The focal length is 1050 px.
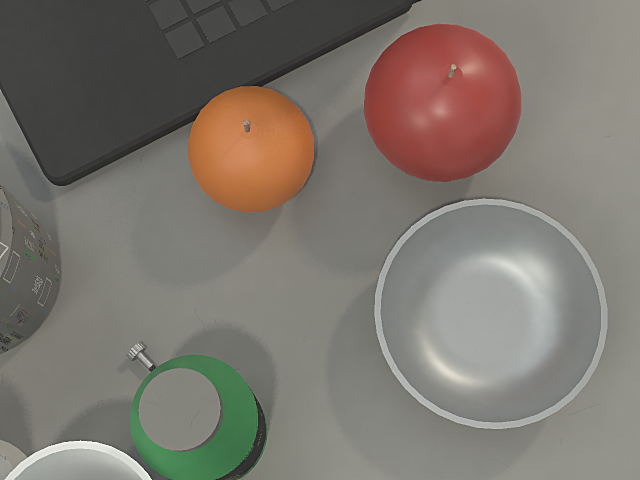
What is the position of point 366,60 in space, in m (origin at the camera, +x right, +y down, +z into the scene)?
(0.025, -0.097, 0.572)

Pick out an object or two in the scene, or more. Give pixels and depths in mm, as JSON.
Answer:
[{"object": "bowl", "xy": [490, 313], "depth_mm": 535}, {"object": "bottle", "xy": [198, 420], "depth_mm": 385}]

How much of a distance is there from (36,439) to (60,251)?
9.6 cm

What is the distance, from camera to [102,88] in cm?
55.4

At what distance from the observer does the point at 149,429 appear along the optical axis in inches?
15.14

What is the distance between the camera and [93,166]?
54.7 centimetres

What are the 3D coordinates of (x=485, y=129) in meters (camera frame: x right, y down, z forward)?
(0.078, -0.052, 0.497)

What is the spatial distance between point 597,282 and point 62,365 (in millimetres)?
269

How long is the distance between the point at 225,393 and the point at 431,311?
15.7 centimetres

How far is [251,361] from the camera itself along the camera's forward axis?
533 millimetres

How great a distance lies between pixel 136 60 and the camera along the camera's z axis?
558 mm

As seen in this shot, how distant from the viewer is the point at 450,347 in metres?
0.530

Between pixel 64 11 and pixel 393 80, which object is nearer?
pixel 393 80

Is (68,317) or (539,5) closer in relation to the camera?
(68,317)

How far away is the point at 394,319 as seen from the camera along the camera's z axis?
522 millimetres

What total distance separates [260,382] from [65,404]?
0.098m

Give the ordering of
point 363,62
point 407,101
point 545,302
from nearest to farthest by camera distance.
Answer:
point 407,101, point 545,302, point 363,62

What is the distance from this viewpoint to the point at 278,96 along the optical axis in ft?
1.692
